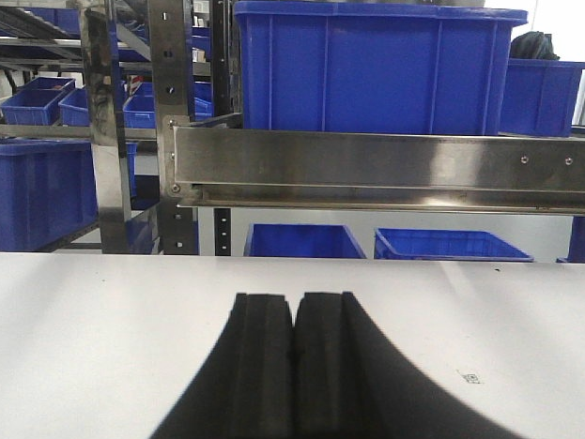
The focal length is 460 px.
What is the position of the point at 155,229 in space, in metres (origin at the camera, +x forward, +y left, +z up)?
(0.896, 0.263, -0.019)

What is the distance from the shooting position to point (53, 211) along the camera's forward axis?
803 millimetres

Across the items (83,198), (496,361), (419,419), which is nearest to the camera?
(419,419)

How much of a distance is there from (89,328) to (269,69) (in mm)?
354

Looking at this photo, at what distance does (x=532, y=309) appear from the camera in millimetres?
553

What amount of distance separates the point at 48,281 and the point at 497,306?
0.530 metres

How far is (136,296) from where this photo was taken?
0.535m

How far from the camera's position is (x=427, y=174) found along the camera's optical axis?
0.591 metres

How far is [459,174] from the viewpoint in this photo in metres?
0.593

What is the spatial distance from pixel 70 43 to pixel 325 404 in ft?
3.235

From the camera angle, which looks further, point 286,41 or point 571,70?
point 571,70

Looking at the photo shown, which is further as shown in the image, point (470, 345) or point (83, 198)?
point (83, 198)

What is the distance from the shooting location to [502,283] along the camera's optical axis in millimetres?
603

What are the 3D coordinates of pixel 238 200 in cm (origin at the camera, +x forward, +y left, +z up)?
(61.4, 7.2, 2.5)

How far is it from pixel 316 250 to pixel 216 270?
0.840 metres

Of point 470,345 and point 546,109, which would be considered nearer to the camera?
point 470,345

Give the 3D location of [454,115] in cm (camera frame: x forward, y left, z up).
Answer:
(58.8, -20.6, 13.2)

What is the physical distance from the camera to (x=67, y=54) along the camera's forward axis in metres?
0.984

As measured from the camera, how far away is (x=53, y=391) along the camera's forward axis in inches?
15.82

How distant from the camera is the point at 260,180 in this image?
1.909 feet

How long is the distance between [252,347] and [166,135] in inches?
24.83

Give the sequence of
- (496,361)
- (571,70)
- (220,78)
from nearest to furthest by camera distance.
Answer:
(496,361) → (571,70) → (220,78)
